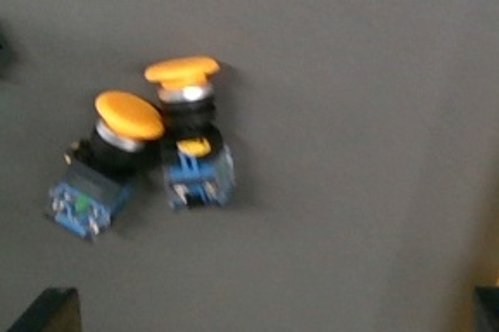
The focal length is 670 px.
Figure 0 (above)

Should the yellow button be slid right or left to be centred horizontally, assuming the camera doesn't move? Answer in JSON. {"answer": "right"}
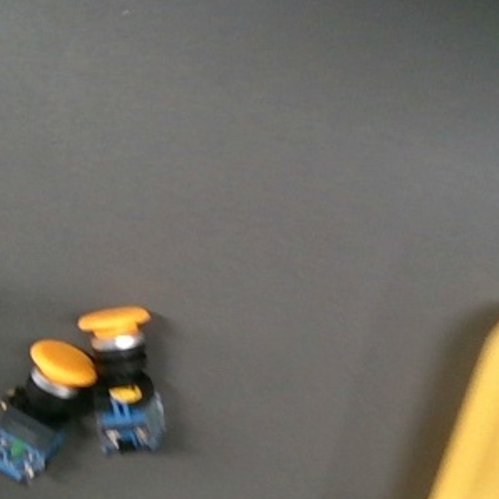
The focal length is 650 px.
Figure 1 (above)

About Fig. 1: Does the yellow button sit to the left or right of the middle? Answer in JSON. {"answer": "left"}
